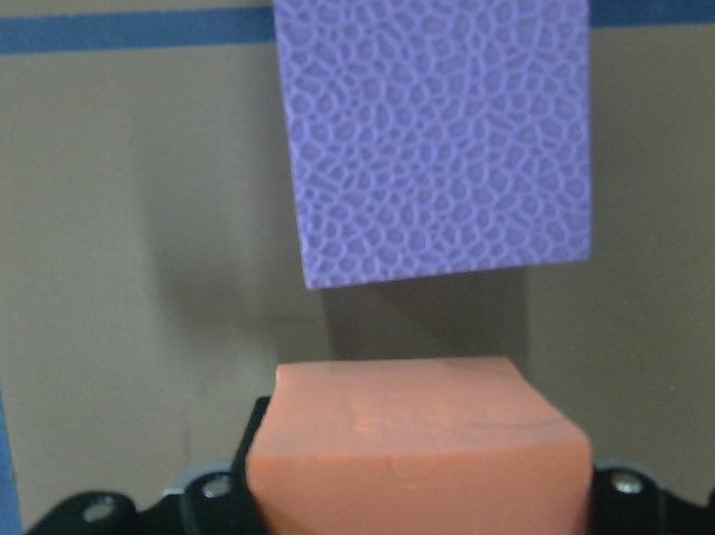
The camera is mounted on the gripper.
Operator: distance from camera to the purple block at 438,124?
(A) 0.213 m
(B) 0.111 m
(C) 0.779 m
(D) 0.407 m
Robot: B
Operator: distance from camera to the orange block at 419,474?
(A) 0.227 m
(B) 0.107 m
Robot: B
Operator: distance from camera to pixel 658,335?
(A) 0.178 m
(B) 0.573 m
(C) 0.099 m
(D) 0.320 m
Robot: A
